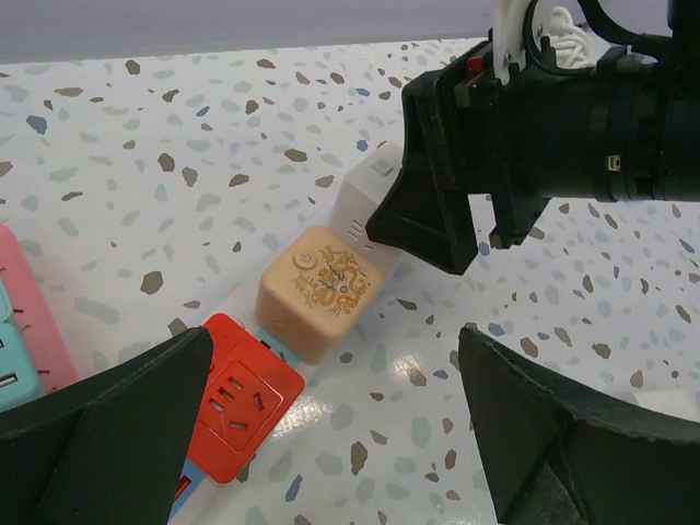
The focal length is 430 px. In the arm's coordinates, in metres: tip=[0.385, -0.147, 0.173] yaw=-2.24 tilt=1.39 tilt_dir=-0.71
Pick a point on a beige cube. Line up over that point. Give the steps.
Beige cube: pixel (319, 287)
Spot straight below the gripper: (304, 391)
Error right in the image ≈ 0.005 m
Error up in the image ≈ 0.057 m
Image right, in the arm's axes = (cos(yaw), sin(yaw)) = (cos(-2.24), sin(-2.24)) = (-0.620, -0.784)
Image up, in the arm's axes = (-sin(yaw), cos(yaw)) = (0.784, -0.620)
Move = error right × image right + error up × image up = 0.005 × (-0.620, -0.784) + 0.057 × (0.784, -0.620) = (0.042, -0.039) m
New position = tip + move = (0.385, -0.147) + (0.042, -0.039) = (0.427, -0.186) m
Distance to move = √(0.042² + (-0.039)²) = 0.057 m
Already lined up (within 0.02 m)? 0.057 ≥ 0.02, so no
